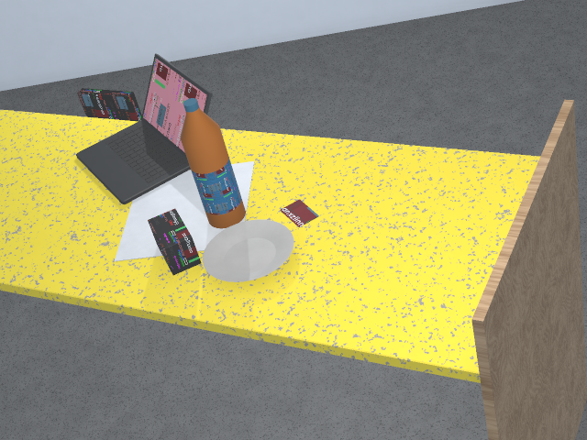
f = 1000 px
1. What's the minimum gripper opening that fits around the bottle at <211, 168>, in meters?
0.09 m
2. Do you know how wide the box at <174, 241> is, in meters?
0.07 m
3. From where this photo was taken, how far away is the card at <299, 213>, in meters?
2.24 m
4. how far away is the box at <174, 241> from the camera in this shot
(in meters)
2.13 m
